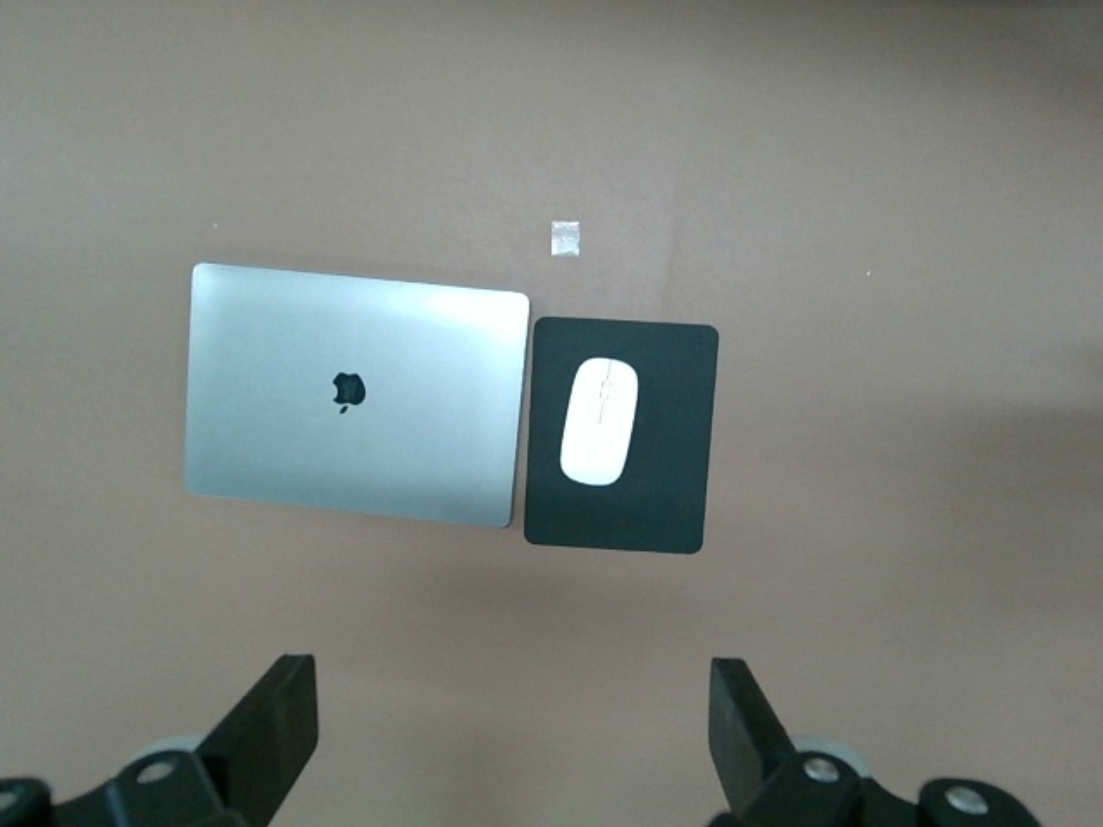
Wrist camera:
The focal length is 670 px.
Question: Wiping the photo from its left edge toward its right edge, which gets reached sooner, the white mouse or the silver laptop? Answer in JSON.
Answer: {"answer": "the silver laptop"}

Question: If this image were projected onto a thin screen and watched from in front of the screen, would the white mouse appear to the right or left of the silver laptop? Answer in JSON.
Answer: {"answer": "right"}

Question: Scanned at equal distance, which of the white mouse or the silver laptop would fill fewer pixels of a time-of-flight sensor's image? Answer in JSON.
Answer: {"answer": "the white mouse"}

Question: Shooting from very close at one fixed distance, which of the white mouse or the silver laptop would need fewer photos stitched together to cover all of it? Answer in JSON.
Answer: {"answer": "the white mouse"}

